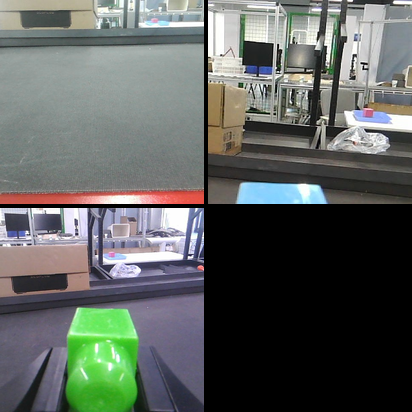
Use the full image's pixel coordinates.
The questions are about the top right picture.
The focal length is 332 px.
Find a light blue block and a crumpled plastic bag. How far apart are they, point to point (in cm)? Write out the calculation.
Light blue block: pixel (284, 200), depth ~ 10.5 cm
Crumpled plastic bag: pixel (359, 139), depth ~ 159.1 cm
Difference across the image ~ 38.7 cm
Depth difference = 159.1 - 10.5 = 148.6 cm
Total distance = sqrt(difference across the image**2 + depth difference**2) = sqrt(38.7**2 + 148.6**2) = 153.6 cm
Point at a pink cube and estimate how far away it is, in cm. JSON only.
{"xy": [368, 113], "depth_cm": 213.6}
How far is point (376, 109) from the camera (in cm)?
276.6
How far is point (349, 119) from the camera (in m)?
2.068
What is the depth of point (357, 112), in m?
2.226
